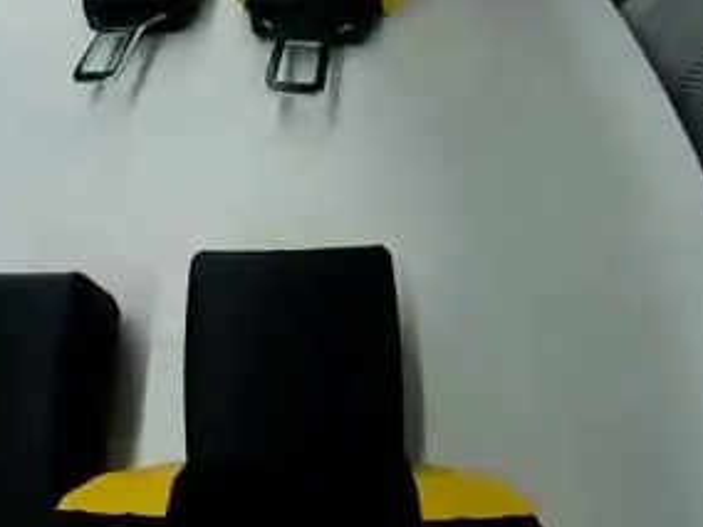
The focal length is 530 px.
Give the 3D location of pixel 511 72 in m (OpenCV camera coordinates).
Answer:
(0.067, -0.076, 0.200)

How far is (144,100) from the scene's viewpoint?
184 millimetres

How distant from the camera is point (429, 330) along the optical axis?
151 millimetres

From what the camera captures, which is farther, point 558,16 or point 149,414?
point 558,16

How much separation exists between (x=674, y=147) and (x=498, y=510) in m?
0.175

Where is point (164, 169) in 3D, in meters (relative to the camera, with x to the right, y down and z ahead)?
(-0.064, -0.032, 0.170)

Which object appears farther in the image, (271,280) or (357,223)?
(357,223)

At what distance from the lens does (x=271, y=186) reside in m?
0.169

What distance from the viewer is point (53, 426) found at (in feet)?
0.350

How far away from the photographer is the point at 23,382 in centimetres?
10.8

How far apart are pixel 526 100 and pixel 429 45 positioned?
0.152ft

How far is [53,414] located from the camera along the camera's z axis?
10.8 centimetres

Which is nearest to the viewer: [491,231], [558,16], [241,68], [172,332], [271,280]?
[271,280]

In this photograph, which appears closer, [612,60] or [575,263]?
[575,263]

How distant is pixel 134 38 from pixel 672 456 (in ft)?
0.822

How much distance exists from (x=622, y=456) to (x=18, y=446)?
0.164 metres

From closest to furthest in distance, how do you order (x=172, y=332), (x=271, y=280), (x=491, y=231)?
(x=271, y=280) → (x=172, y=332) → (x=491, y=231)

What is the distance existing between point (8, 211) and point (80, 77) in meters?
0.061

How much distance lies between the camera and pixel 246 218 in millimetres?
163

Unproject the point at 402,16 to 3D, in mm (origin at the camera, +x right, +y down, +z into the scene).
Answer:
(24, -107, 212)

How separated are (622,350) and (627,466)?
0.037m

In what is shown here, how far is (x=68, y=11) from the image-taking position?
210mm

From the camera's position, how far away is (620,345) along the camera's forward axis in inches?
5.94
